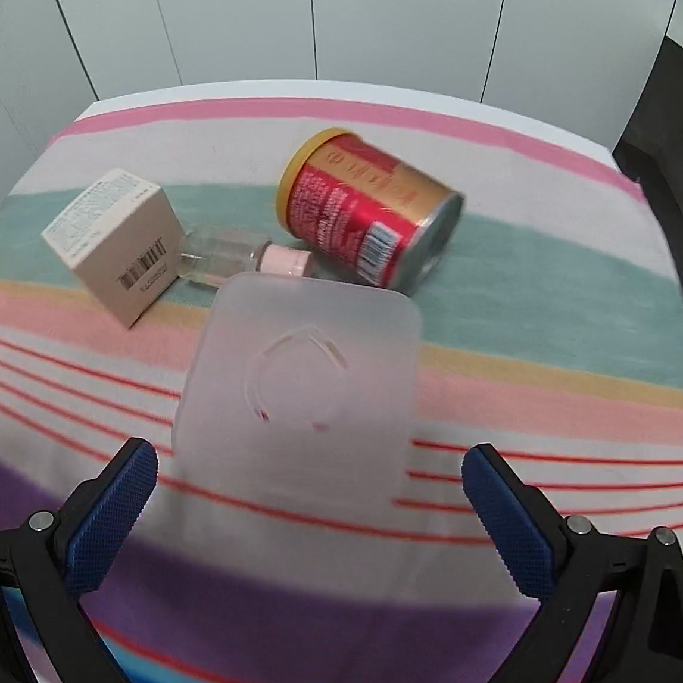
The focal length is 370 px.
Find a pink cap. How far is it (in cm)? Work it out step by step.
Pixel: (280, 259)
Edge pixels: (262, 256), (312, 266)
Span in pixels = √((312 − 262)² + (266 − 256)²) = 51 px
Physical span ≈ 2.1 cm
Distance = focal length × physical span ÷ span in pixels = 370 × 2.1 ÷ 51 = 15.2 cm
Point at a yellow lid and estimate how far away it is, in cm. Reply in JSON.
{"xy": [306, 149], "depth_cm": 13.3}
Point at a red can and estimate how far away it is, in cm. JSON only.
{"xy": [353, 200], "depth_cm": 12.6}
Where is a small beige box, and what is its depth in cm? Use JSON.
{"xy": [118, 236], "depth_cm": 13.1}
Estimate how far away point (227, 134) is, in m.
0.232
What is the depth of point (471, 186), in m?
0.196
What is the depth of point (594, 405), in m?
0.134
